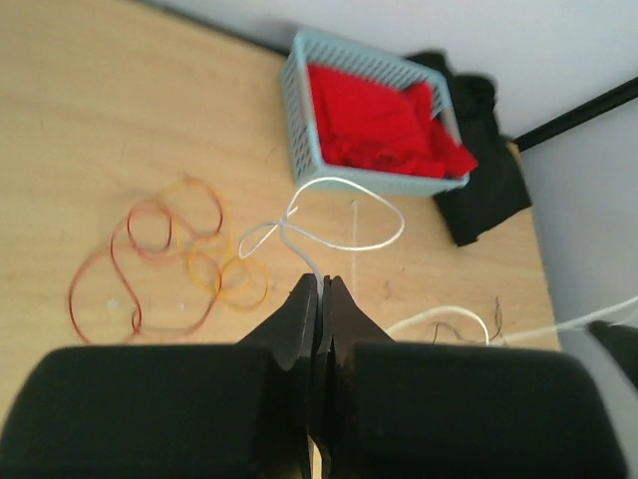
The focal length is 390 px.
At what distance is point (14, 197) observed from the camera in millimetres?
376

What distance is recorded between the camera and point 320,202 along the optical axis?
57.0 centimetres

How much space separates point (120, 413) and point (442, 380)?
2.6 cm

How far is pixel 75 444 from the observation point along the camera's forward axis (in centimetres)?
3.0

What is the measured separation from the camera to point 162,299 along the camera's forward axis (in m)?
0.422

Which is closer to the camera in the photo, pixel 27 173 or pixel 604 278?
pixel 27 173

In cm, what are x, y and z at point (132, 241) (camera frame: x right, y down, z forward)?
(-20.3, 0.2, 42.1)

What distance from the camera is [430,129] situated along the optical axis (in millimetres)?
665

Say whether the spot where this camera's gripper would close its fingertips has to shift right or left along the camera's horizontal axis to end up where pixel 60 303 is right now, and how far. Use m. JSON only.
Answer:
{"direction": "left", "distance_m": 0.244}

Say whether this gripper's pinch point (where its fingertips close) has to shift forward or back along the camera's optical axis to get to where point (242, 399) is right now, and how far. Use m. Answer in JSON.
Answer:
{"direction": "back", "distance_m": 0.117}

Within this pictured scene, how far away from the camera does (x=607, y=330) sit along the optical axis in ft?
1.210

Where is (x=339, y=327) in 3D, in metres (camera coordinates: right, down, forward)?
(0.005, 0.020, 0.090)

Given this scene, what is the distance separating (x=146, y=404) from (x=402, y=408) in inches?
0.82

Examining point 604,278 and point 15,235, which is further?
point 604,278

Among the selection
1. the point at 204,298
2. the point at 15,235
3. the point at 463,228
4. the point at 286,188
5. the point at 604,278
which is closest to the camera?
the point at 15,235

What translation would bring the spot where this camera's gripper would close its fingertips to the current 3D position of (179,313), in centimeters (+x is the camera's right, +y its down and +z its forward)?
(-14.7, 6.3, 27.8)

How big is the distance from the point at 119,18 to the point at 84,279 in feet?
1.080

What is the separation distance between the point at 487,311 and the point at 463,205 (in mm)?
198

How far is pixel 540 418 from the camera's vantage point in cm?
3.0

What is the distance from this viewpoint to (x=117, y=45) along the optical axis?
1.543 feet

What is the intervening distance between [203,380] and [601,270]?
0.978 meters

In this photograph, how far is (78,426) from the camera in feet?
0.100

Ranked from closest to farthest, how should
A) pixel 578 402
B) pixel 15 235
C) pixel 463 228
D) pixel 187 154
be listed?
1. pixel 578 402
2. pixel 15 235
3. pixel 187 154
4. pixel 463 228

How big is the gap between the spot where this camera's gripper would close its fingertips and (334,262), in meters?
0.405

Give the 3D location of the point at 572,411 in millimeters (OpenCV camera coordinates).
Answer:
(20, 14, 31)

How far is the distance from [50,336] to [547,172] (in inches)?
39.57

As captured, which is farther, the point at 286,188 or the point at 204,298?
the point at 286,188
